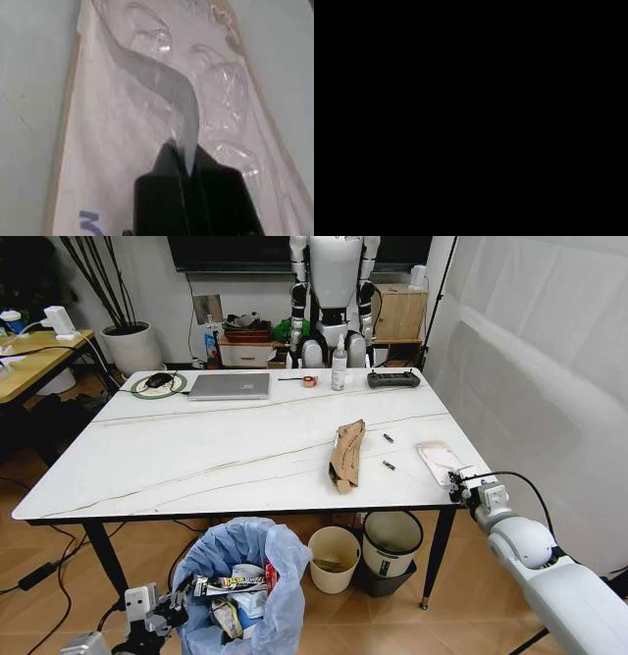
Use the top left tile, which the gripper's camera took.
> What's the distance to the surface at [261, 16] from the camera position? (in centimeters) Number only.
26.7
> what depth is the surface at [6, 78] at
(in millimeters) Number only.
136
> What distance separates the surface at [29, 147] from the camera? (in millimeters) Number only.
122
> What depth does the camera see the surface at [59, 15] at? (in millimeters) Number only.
174
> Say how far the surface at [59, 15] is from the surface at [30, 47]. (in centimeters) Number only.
2.8
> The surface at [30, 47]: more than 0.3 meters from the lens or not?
no
